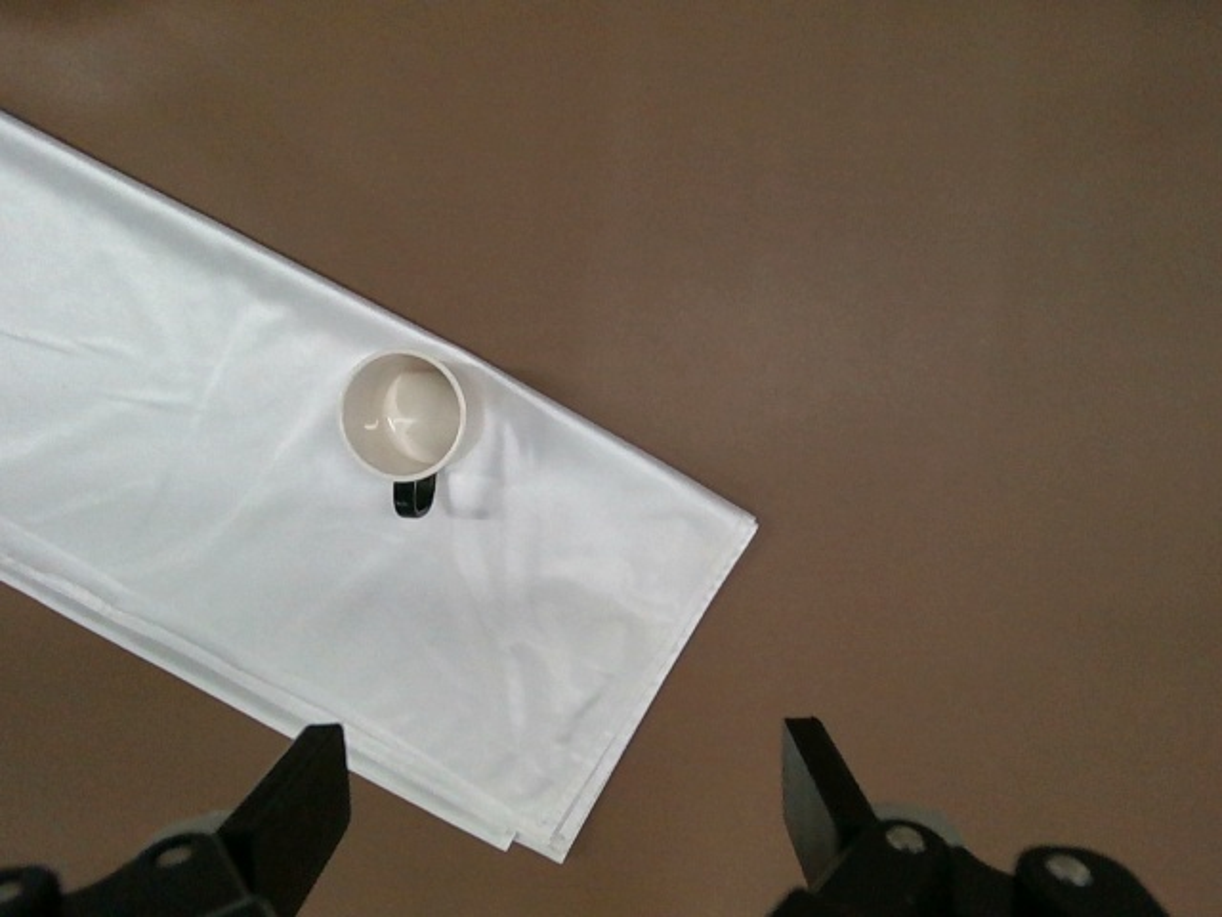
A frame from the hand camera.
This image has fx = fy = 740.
Can you work out the 3D position of the mug relative to the camera? Please use x forward, y left, z up and give the numbers in m. (0.607, 0.172, 0.035)
